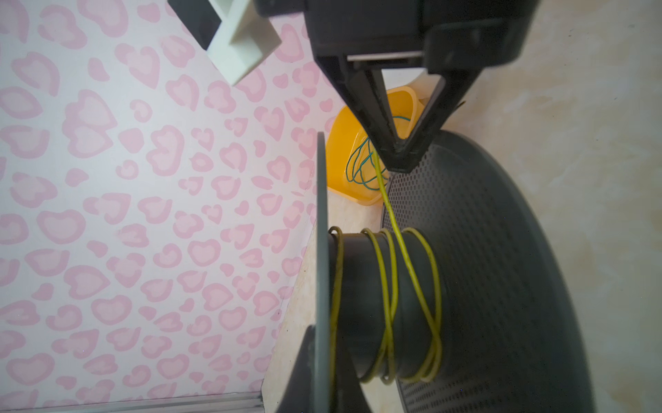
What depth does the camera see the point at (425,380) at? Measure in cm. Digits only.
11.6
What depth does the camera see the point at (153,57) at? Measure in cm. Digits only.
45.8
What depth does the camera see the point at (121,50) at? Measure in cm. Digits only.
43.9
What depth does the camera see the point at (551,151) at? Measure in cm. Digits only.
21.3
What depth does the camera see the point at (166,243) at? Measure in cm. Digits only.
53.6
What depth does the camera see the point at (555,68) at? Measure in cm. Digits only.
22.5
